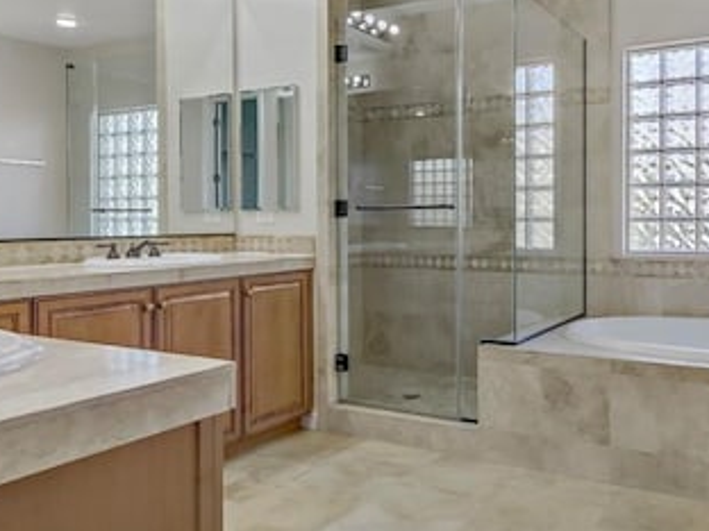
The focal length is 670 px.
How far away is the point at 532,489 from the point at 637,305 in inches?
53.3

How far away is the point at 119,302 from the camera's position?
2489 millimetres

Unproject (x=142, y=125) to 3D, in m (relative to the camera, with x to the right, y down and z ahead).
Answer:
(-0.94, -0.65, 3.24)

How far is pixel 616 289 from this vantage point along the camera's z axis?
11.1 ft

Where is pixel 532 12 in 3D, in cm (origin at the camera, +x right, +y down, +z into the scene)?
(90, -129, 321)

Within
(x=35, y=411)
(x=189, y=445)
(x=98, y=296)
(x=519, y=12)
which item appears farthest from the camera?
(x=519, y=12)

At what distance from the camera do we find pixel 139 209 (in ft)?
10.7

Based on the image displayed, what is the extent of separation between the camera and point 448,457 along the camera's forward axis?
2.82m

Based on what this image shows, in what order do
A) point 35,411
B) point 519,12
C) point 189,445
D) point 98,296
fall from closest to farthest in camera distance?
point 35,411 → point 189,445 → point 98,296 → point 519,12

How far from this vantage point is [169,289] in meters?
2.64

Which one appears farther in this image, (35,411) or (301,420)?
(301,420)

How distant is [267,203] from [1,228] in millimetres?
1120

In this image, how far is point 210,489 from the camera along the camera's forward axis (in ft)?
2.98

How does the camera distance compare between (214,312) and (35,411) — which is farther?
(214,312)

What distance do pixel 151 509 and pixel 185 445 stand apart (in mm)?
75

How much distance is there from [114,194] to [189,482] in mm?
2480

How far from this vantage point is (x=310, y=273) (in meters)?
3.27

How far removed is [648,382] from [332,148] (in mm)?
1804

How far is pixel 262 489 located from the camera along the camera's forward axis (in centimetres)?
261

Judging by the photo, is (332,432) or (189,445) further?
(332,432)

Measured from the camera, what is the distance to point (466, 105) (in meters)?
3.28

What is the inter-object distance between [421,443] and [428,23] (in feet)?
6.63

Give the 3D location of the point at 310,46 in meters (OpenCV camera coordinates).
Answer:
(-0.20, -1.06, 3.24)
